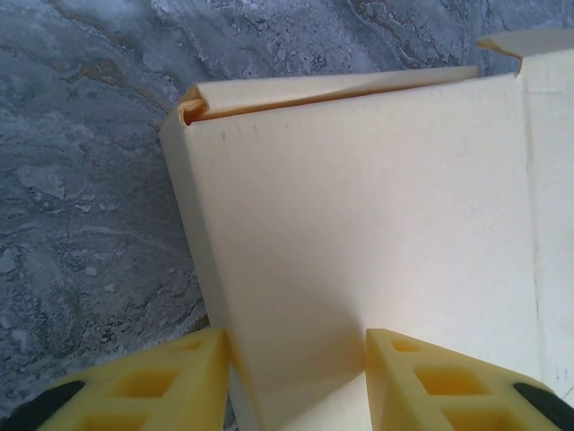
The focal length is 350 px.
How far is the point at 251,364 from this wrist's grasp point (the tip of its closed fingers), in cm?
1.7

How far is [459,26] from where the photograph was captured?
0.225 metres

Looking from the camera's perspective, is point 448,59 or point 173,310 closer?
point 173,310

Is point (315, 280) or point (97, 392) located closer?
point (97, 392)

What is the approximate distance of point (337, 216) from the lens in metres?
0.086

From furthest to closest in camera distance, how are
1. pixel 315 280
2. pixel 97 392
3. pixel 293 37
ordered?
pixel 293 37
pixel 315 280
pixel 97 392

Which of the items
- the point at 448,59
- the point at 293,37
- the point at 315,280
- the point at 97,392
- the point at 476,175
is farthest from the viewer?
the point at 448,59

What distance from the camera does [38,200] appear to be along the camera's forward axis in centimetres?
8.8

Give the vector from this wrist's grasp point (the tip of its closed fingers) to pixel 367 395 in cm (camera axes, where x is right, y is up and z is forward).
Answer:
(1.9, -1.3, 0.1)

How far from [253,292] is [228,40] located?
0.296 ft

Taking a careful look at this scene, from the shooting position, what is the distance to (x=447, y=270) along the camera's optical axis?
4.13 inches

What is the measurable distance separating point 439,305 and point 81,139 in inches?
4.40

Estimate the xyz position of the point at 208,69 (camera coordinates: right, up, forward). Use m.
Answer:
(-0.028, 0.049, 0.117)

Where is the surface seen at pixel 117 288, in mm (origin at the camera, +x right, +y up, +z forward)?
(-49, -21, 99)

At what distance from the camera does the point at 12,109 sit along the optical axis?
85 mm

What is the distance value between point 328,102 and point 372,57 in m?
0.105

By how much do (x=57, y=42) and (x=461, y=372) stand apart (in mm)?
123

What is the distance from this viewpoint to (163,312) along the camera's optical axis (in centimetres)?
10.7

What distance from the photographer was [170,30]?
109mm

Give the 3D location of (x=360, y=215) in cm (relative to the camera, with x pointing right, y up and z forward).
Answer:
(1.7, 0.0, 8.9)

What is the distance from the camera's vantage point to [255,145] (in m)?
0.076

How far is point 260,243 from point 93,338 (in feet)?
0.187

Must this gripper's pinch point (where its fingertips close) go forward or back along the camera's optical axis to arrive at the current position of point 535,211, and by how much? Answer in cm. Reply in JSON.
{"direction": "forward", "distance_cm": 2.8}

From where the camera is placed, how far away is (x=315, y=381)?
8.6cm

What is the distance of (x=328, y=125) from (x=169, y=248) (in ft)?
0.201

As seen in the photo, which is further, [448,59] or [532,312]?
[448,59]

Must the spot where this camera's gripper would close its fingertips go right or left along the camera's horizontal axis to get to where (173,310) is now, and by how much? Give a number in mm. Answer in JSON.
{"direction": "left", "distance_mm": 38}
